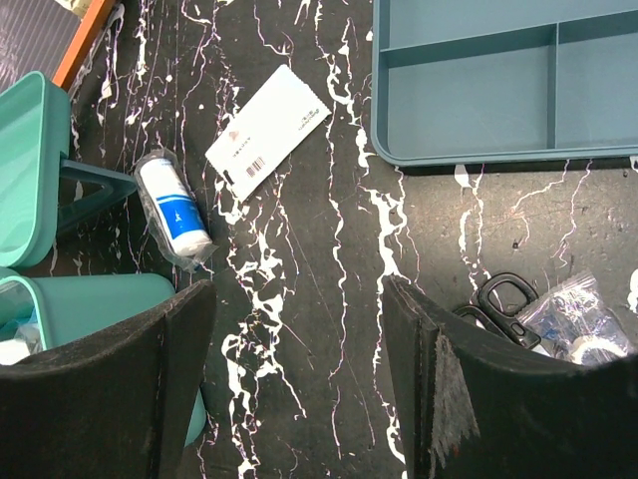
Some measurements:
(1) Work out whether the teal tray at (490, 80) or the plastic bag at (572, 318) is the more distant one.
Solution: the teal tray
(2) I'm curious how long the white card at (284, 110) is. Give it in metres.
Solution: 0.102 metres
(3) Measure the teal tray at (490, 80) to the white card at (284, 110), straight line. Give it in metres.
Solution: 0.150 metres
